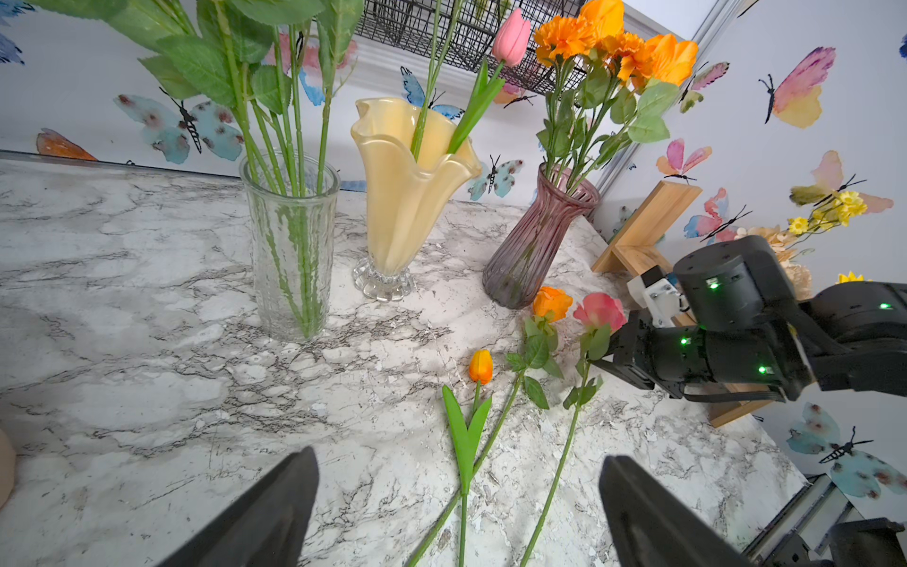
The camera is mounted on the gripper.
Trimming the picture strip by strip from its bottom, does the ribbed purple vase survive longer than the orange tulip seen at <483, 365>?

yes

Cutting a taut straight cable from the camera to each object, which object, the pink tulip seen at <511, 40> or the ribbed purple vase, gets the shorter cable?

the pink tulip

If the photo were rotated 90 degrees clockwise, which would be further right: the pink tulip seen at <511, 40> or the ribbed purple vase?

the pink tulip

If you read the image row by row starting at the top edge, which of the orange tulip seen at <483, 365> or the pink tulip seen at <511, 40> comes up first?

the pink tulip

